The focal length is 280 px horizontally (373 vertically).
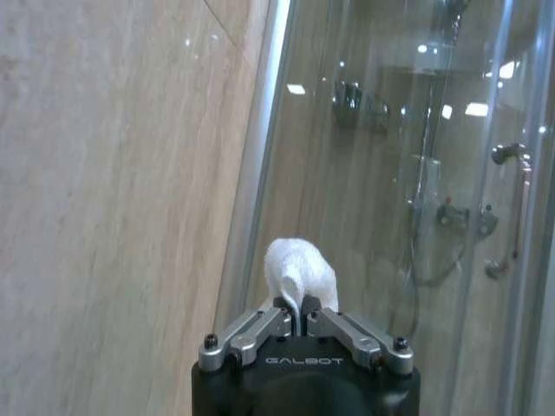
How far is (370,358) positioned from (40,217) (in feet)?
0.848

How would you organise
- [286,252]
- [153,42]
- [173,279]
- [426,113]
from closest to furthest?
[286,252], [153,42], [173,279], [426,113]

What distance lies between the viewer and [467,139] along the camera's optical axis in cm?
44.1

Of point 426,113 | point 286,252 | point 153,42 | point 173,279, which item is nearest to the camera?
point 286,252

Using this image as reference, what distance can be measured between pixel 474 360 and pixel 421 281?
0.348ft

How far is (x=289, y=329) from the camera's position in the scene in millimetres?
176

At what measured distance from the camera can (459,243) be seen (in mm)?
432

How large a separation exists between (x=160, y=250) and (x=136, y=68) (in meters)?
0.162

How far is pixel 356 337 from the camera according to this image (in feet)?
0.464

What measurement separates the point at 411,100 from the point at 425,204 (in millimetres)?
145

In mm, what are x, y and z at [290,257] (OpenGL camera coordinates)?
(8, -25, -204)

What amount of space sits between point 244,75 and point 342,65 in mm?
205

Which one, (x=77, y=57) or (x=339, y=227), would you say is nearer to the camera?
(x=77, y=57)

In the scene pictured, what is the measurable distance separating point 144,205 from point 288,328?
226mm

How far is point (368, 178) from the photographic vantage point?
519 mm

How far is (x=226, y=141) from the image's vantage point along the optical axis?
463 millimetres

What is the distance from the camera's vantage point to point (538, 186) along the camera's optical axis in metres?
0.409

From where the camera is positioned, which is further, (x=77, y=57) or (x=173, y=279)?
(x=173, y=279)

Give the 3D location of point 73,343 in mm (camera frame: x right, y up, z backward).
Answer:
(-194, -93, -268)

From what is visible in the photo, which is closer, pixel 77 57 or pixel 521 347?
pixel 77 57

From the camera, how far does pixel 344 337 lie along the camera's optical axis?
5.82 inches

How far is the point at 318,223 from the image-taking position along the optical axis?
0.543m

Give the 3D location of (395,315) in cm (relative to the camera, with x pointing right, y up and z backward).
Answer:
(19.2, -12.9, -47.1)
